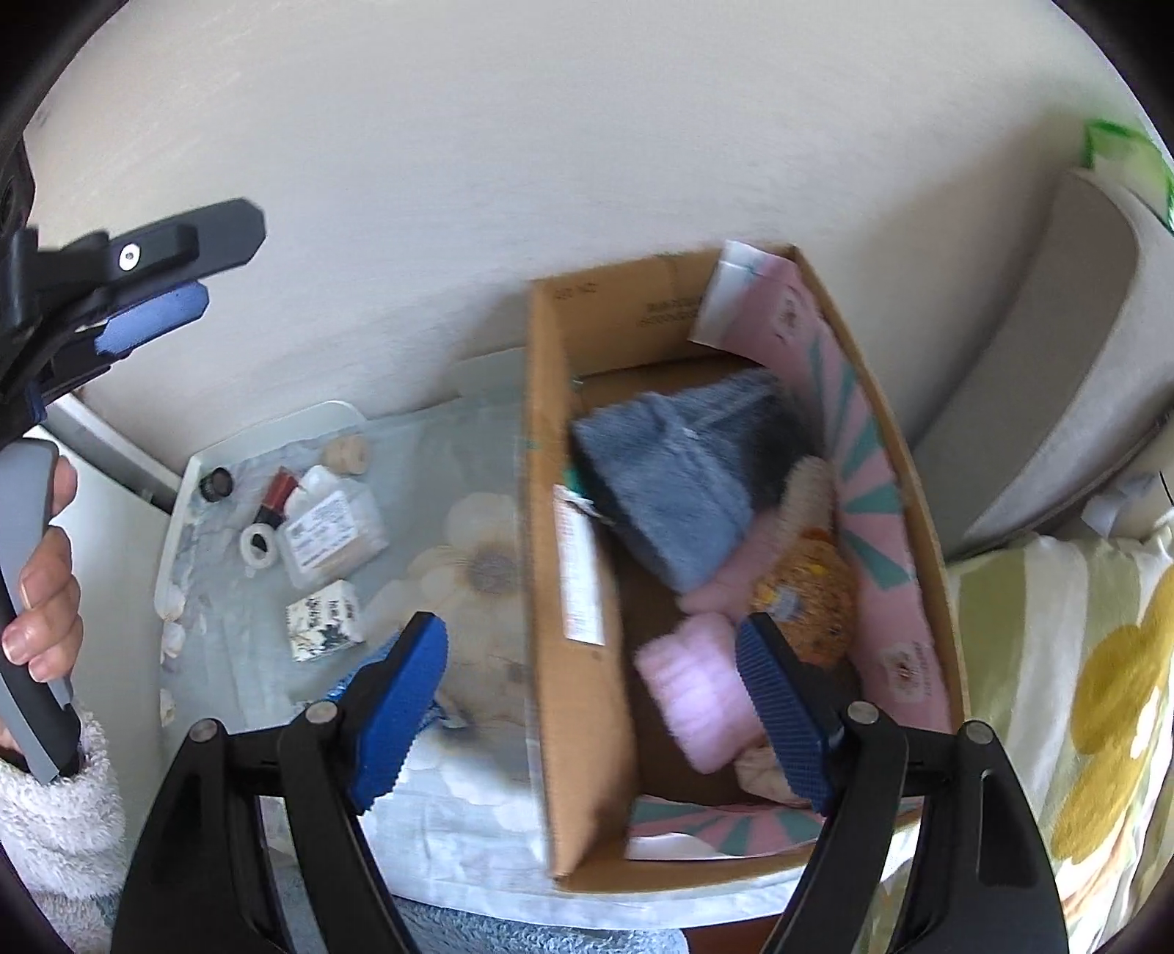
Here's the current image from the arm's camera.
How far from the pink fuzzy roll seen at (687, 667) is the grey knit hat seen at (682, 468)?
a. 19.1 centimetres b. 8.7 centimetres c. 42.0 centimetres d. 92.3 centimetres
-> b
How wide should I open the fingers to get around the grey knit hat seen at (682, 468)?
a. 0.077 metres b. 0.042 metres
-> a
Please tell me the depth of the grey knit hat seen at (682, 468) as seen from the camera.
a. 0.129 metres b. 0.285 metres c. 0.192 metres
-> c
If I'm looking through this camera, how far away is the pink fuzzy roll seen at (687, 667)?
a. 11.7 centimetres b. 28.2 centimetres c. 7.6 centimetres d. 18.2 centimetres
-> d
